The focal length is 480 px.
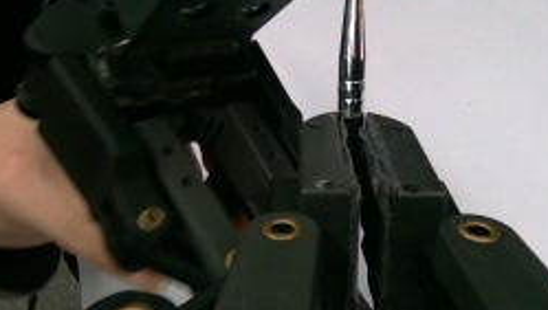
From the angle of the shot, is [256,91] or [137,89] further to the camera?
[256,91]

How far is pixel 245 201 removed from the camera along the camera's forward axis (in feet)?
0.520

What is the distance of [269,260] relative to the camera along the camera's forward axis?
0.064 m

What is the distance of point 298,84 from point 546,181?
0.198 meters

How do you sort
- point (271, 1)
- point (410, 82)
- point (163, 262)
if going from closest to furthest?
point (163, 262)
point (271, 1)
point (410, 82)

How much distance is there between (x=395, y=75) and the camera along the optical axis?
0.388m

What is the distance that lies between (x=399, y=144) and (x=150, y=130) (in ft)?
0.243

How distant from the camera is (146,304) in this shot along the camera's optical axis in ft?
0.201

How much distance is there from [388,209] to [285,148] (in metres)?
0.086

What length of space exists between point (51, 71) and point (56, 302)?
1.130 meters

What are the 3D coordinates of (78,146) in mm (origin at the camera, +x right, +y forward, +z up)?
(-52, 131, 3)

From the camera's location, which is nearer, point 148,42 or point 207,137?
point 148,42

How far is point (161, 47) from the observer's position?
14.4 centimetres

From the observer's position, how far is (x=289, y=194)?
86mm

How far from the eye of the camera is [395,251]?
2.98 inches

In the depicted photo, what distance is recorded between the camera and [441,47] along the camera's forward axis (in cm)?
40.6

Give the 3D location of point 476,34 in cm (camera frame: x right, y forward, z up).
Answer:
(18.2, 41.2, 10.9)

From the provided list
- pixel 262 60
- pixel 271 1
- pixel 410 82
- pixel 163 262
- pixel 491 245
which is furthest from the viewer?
pixel 410 82

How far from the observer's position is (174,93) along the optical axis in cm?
14.5

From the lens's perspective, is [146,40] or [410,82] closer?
[146,40]

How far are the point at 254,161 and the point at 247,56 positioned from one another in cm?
3.9

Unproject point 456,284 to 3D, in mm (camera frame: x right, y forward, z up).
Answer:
(24, 63, -17)
